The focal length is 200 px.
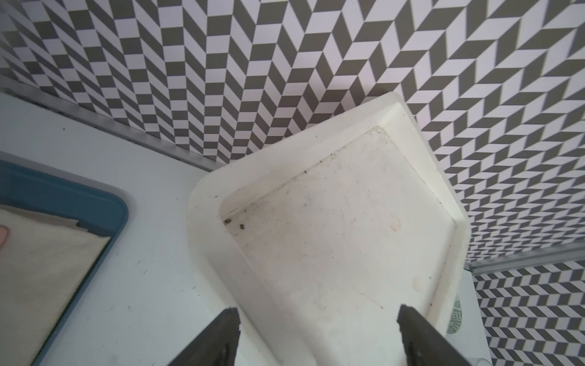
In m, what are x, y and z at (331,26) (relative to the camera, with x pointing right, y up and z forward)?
(0.024, 0.170, 0.219)

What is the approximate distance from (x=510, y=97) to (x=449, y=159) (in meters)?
0.107

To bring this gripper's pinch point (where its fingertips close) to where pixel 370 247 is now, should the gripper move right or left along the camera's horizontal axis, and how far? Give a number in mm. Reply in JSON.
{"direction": "right", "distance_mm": 54}

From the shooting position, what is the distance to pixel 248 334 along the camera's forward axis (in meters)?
0.098

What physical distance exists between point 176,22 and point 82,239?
0.285 metres

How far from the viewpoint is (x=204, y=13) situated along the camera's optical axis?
0.226 m

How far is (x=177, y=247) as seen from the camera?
0.328 meters

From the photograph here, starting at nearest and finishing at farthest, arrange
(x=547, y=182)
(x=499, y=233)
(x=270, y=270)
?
(x=270, y=270)
(x=547, y=182)
(x=499, y=233)

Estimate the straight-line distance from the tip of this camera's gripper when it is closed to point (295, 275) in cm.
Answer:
4.9

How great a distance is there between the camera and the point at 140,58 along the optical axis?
0.903 ft

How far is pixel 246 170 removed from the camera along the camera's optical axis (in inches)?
4.64

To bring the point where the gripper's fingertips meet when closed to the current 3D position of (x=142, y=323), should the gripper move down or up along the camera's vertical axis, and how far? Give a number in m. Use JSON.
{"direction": "down", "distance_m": 0.111}

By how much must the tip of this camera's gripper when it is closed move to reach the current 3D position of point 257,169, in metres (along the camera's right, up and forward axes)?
(-0.031, 0.065, 0.026)

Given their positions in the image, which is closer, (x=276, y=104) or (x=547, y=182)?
(x=276, y=104)

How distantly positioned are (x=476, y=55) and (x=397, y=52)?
8.4 centimetres

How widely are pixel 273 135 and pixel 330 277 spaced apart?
259 mm

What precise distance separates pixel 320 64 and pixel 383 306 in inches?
10.08

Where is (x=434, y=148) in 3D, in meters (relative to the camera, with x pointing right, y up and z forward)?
(0.199, 0.072, 0.327)

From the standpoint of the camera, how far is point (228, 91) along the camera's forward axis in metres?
0.297

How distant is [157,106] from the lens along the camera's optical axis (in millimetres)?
334

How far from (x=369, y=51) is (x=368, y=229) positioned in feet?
0.619

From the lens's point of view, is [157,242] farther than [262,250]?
Yes

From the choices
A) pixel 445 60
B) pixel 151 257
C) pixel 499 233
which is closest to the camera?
pixel 445 60

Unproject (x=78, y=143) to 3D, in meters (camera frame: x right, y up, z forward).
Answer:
(-0.362, 0.077, 0.320)

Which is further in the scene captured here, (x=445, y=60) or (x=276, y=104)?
(x=276, y=104)

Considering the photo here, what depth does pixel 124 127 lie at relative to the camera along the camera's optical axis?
372 millimetres

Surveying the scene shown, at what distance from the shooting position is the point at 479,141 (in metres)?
0.306
